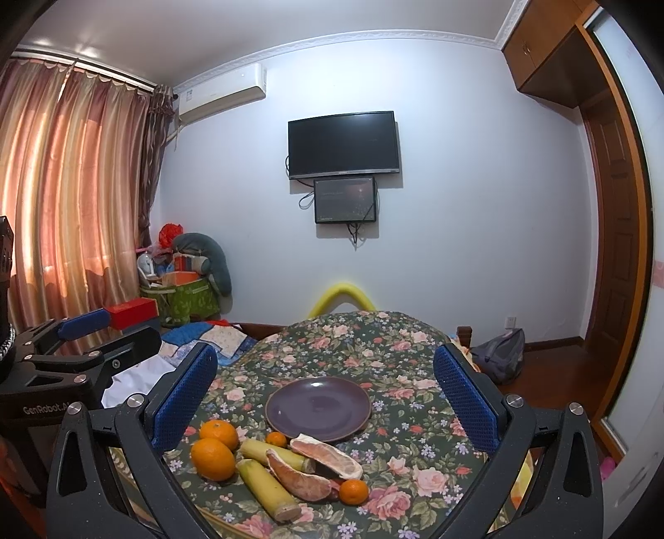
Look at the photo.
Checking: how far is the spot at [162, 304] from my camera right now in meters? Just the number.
1.55
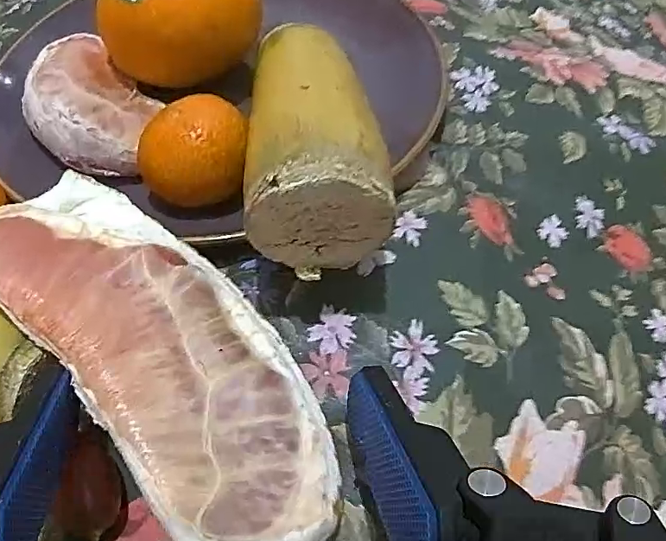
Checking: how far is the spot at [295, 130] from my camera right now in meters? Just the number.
0.12
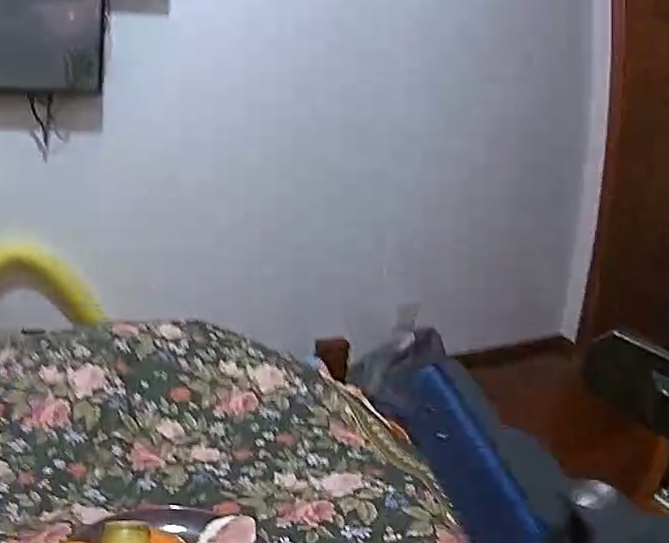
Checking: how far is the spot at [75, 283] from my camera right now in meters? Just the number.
1.58
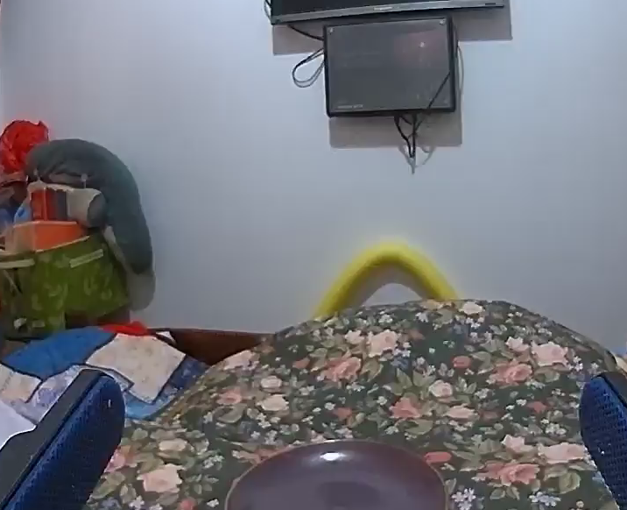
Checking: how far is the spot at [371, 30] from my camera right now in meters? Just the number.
1.50
